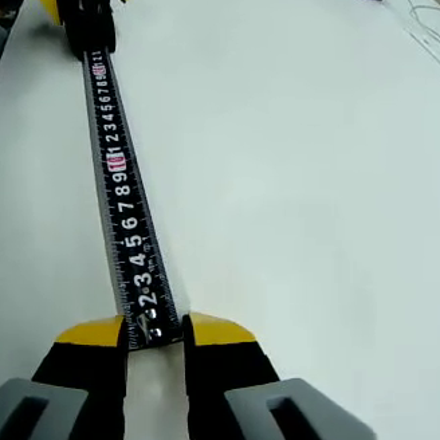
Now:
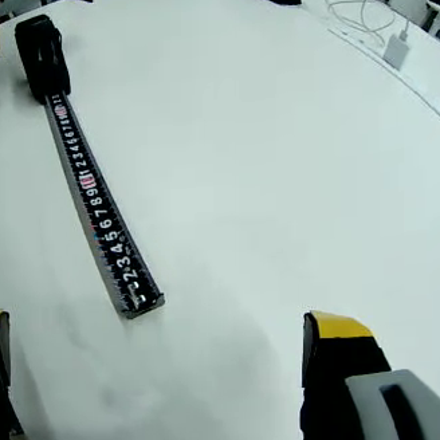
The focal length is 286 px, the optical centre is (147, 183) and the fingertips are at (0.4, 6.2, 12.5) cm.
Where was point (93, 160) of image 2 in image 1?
[127, 135]
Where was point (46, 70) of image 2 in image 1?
[88, 21]
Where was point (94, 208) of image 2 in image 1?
[118, 199]
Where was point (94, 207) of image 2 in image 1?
[118, 198]
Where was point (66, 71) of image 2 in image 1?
[112, 24]
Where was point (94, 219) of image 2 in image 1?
[116, 214]
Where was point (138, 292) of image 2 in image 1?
[153, 323]
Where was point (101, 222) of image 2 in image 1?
[124, 219]
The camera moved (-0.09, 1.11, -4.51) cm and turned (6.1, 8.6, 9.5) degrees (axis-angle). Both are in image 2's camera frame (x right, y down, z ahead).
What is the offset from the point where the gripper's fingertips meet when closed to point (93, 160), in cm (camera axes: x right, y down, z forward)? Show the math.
In image 1: (127, 135)
Lens distortion: small
Corrected for the turn = (127, 135) rotated by (-6.1, -8.6, -9.5) degrees = (78, 173)
Disparity in x = 78 - 93 = -15 px
Pixels from centre = 78 - 147 = -69 px
Depth = (focal length * move right - pixels from centre * move ahead) / disparity = (286 * (-0.09) - (-69) * (-4.51)) / (-15) = (-25.74 - 311.19) / (-15) = -336.93 / (-15) = 22.5 cm
Right of the camera ~ -4.4 cm
Down from the camera ~ -1.9 cm
Offset = (right, down, depth) - fingertips = (-4.4, -1.9, 22.5) - (0.4, 6.2, 12.5) = (-4.8, -8.1, 10.0) cm
Would the fingertips close on that exact spot? no
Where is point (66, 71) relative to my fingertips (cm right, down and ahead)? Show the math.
In image 1: (112, 24)
Lens distortion: too large to triangulate
Estimated depth ~ 27.7 cm
Right of the camera ~ -8.6 cm
Down from the camera ~ -11.8 cm
Offset = (right, down, depth) - fingertips = (-8.6, -11.8, 27.7) - (0.4, 6.2, 12.5) = (-9.0, -18.0, 15.2) cm
Would the fingertips close on that exact spot? no
